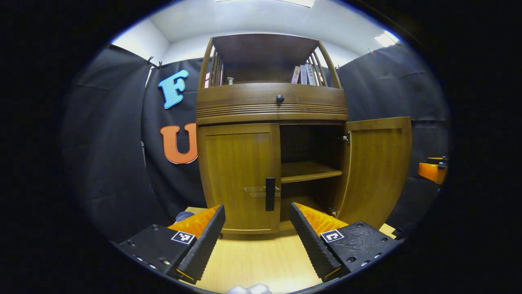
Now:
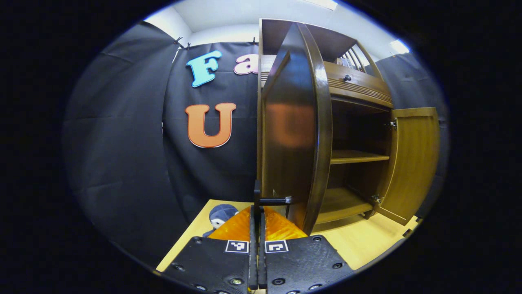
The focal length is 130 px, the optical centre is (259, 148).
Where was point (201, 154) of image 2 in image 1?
[177, 170]
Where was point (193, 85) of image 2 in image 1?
[165, 106]
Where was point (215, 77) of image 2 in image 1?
[183, 98]
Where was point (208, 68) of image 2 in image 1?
[176, 89]
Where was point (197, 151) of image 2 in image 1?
[174, 167]
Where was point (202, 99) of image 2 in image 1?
[173, 119]
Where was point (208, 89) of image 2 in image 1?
[177, 110]
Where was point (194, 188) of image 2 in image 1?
[175, 197]
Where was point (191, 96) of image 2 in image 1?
[164, 117]
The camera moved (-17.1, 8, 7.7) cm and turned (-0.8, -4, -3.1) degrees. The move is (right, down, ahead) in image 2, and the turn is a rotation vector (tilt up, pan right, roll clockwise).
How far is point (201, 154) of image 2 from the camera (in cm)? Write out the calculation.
In image 1: (177, 170)
Lens distortion: too large to triangulate
Estimated depth ≈ 70.5 cm
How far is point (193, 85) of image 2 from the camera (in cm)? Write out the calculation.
In image 1: (165, 106)
Lens distortion: too large to triangulate
Estimated depth ≈ 65.1 cm
